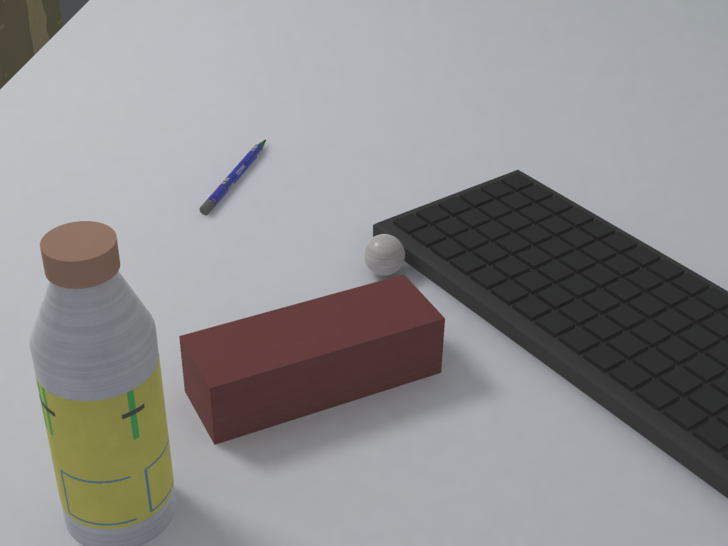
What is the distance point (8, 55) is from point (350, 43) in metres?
0.41

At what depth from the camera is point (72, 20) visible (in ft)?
3.39

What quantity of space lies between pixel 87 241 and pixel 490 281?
28.9 centimetres

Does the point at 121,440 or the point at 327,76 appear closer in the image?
the point at 121,440

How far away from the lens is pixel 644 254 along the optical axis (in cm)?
68.0

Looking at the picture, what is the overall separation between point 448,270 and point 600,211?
149 mm

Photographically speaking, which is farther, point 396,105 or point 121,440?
point 396,105

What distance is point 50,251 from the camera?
0.43 meters

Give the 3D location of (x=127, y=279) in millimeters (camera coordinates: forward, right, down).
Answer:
(678, -148, 4)

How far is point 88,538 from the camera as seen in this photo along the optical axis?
1.625ft

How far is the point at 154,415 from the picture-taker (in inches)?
18.59

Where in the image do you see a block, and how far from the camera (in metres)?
(311, 357), 0.557 metres

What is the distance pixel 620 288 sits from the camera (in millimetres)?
648

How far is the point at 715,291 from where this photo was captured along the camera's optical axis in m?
0.65

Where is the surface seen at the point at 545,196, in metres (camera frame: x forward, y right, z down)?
(0.738, 0.124, -0.052)

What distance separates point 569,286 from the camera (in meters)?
0.65

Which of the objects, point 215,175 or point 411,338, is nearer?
point 411,338

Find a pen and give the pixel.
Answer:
(231, 179)

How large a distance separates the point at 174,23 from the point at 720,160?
1.701ft
